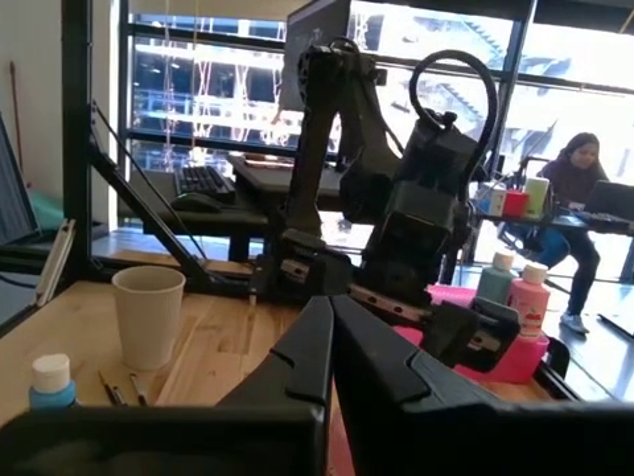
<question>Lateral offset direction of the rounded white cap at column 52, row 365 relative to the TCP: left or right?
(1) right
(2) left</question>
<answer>2</answer>
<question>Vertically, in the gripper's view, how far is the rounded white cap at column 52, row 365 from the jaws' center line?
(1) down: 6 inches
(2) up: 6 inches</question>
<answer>1</answer>
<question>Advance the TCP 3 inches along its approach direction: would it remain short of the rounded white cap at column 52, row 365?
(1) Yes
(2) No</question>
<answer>1</answer>
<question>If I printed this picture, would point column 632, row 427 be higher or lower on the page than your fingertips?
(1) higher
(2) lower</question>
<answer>2</answer>
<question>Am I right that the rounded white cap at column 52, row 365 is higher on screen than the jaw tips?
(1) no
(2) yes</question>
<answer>1</answer>
